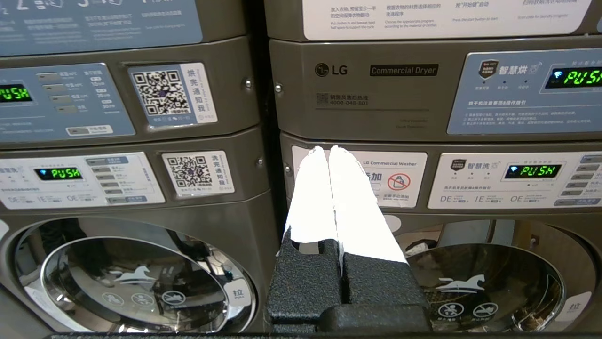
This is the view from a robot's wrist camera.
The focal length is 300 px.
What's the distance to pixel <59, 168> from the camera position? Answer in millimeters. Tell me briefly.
488 mm.
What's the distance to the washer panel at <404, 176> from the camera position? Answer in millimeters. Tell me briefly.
463 mm.
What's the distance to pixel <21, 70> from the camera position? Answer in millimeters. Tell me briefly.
388 mm.
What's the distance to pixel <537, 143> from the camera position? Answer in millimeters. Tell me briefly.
419 mm.
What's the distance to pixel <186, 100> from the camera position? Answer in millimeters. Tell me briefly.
424 mm.
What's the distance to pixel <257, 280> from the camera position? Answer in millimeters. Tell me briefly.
708 mm.
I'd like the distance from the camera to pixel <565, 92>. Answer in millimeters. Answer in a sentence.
That's 369 mm.
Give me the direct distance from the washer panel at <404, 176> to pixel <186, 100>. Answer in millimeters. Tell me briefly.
roughly 335 mm
